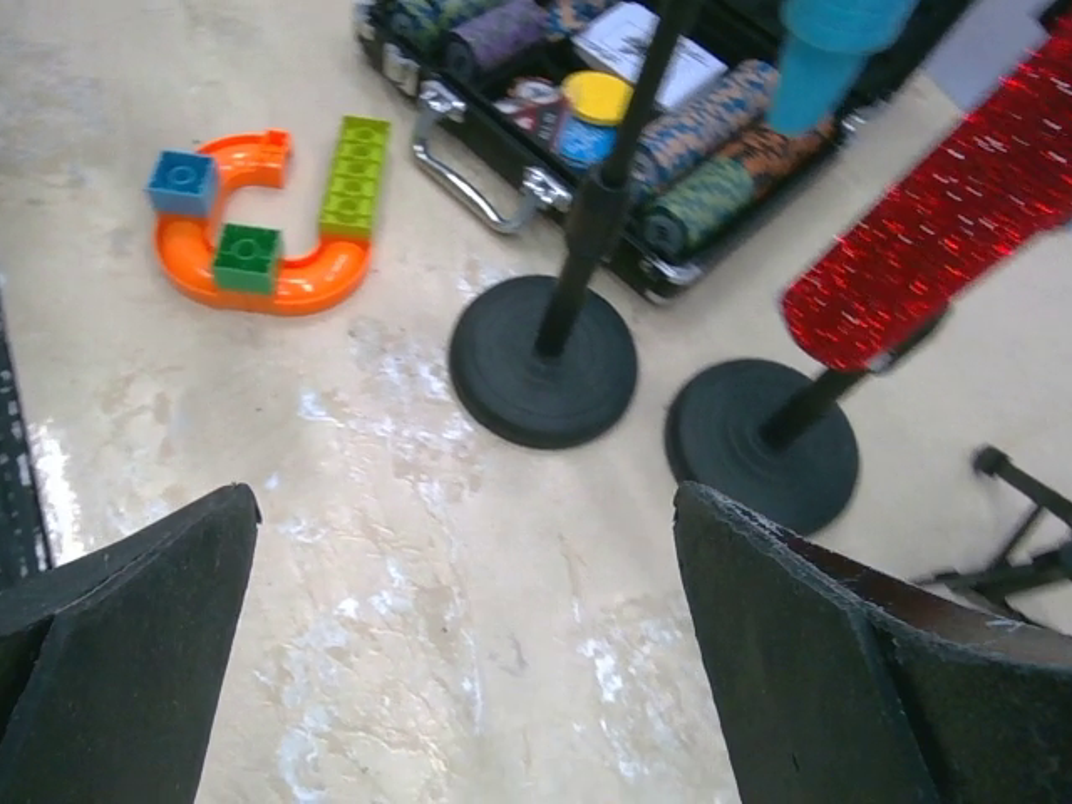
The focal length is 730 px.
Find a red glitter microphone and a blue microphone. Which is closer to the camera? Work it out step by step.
Red glitter microphone: at (1064, 129), depth ≈ 17.7 cm
Blue microphone: at (843, 32), depth ≈ 20.5 cm
Compare the depths: 17.7 < 20.5
Answer: red glitter microphone
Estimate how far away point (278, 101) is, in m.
0.50
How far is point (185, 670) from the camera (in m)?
0.11
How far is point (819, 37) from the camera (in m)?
0.21
